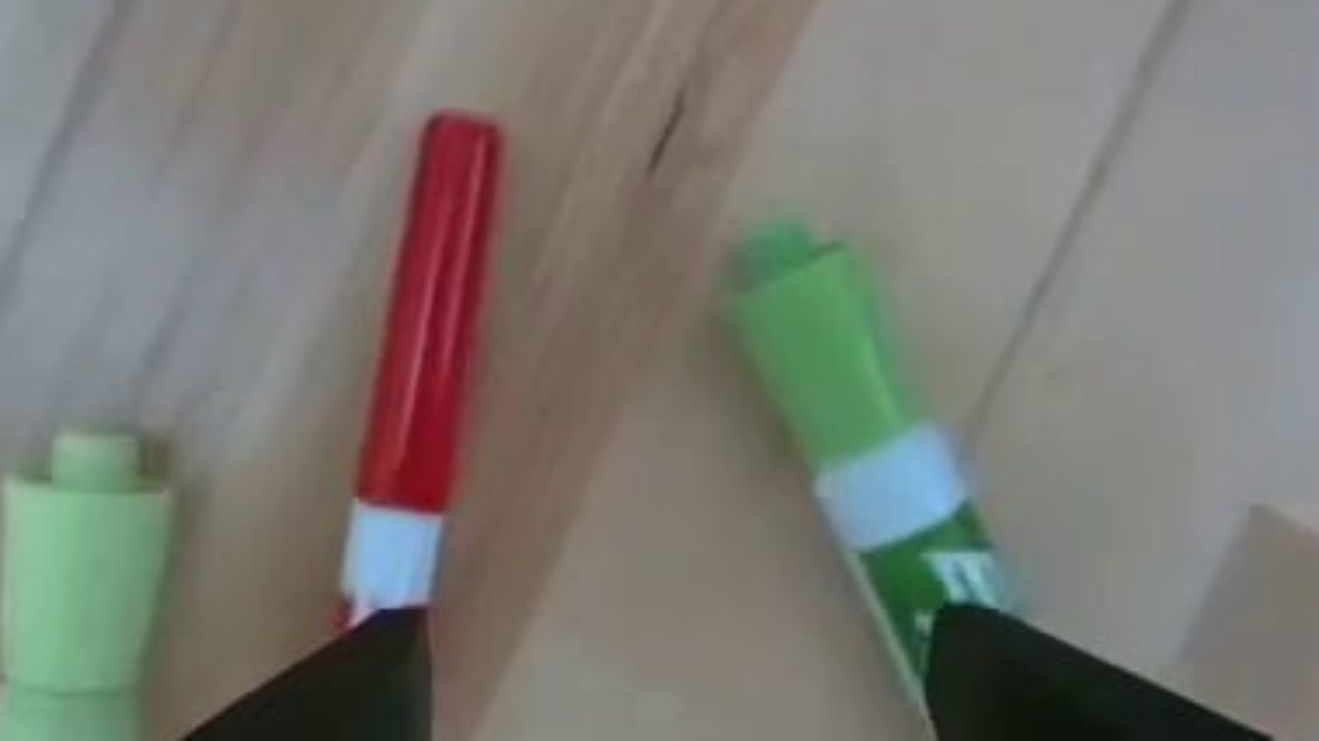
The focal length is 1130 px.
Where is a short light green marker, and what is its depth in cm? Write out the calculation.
Location: (81, 513)
Edges: (1, 636), (143, 649)
Apparent span = sqrt((143 - 1)**2 + (649 - 636)**2) = 143 px
Real span ~ 1.5 cm
Distance from the camera = focal length * real span / apparent span = 1130 * 1.5 / 143 = 11.9 cm
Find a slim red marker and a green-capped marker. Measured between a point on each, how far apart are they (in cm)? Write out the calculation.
Slim red marker: at (408, 467), depth ~ 13.3 cm
Green-capped marker: at (802, 297), depth ~ 13.1 cm
Difference in the image plane ~ 5.0 cm
Depth difference = 13.3 - 13.1 = 0.2 cm
Straight-line distance = sqrt(difference in the image plane**2 + depth difference**2) = sqrt(5.0**2 + 0.2**2) = 5.0 cm
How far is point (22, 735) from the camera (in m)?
0.126
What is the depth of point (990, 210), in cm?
14.8
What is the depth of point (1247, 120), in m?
0.152
